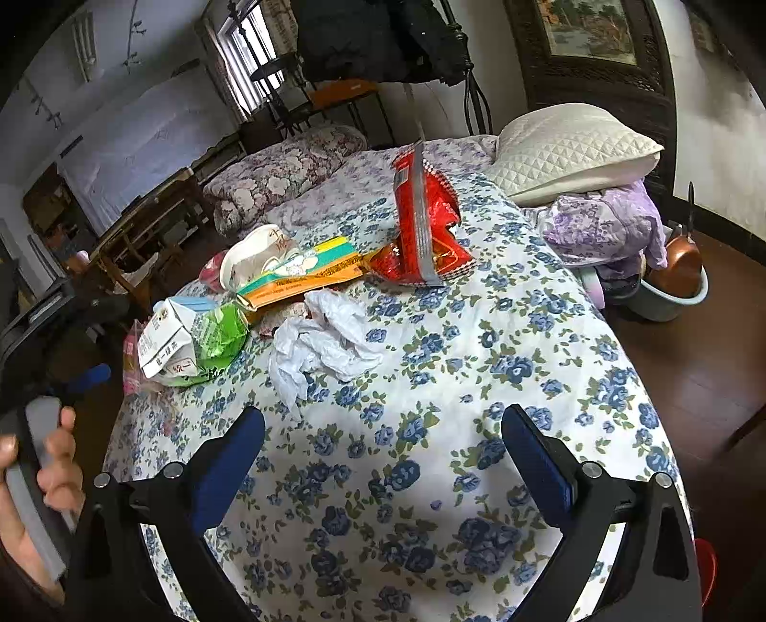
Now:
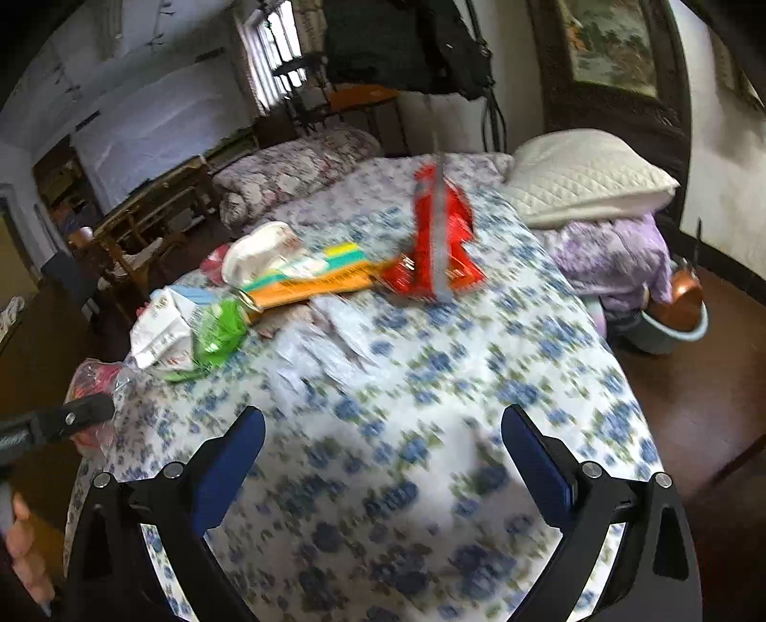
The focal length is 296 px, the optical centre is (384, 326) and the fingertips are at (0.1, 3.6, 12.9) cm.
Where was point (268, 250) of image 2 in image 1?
[261, 253]
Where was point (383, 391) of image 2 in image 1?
[380, 376]
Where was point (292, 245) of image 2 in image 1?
[284, 245]
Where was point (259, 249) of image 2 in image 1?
[253, 253]
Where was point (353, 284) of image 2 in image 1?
[345, 277]
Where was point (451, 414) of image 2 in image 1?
[447, 393]
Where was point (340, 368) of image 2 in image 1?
[338, 358]
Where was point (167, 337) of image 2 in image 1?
[171, 347]
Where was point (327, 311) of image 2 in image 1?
[320, 304]
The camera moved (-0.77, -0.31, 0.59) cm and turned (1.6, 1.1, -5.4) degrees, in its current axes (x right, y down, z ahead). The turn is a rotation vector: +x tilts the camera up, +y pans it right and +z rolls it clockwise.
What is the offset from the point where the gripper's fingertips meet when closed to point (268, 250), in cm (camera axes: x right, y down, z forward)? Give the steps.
In image 1: (261, 253)
Lens distortion: small
With the camera's turn undone = (261, 253) rotated by (-1.6, -1.1, 5.4) degrees = (262, 250)
Parallax in x = 262 - 268 = -6 px, too small to triangulate
Depth ~ 26.9 cm
Right of the camera ~ -11.4 cm
Down from the camera ~ -7.5 cm
Offset = (right, down, depth) - fingertips = (-11.4, -7.5, 26.9) - (0.1, 3.6, 12.9) = (-11.5, -11.1, 14.0) cm
Would closing now pinch that exact spot? no
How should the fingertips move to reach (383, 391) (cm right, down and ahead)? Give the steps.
In image 1: (380, 376)
Lens distortion: small
With the camera's turn undone = (380, 376) rotated by (-1.6, -1.1, 5.4) degrees = (369, 384)
Parallax in x = 369 - 383 = -14 px
Pixels from centre = 369 - 384 = -15 px
Depth = (focal length * move right - pixels from centre * move ahead) / parallax = (296 * (-0.77) - (-15) * 0.59) / (-14) = (-227.92 - (-8.85)) / (-14) = -219.07 / (-14) = 15.6 cm
Right of the camera = (x - centre x) * depth / focal length = (383 - 384) * 15.6 / 296 = -0.1 cm
Down from the camera = (y - centre y) * depth / focal length = (391 - 326) * 15.6 / 296 = 3.4 cm
Offset = (right, down, depth) - fingertips = (-0.1, 3.4, 15.6) - (0.1, 3.6, 12.9) = (-0.2, -0.2, 2.7) cm
Would closing now pinch that exact spot? no
